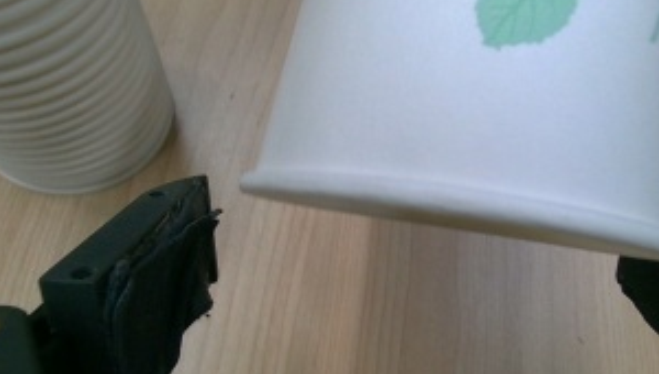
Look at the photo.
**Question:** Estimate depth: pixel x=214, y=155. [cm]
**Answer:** 20.1 centimetres

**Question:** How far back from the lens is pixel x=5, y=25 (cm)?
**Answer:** 11.4 centimetres

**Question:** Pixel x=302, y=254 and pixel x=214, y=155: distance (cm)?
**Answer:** 5.5 centimetres

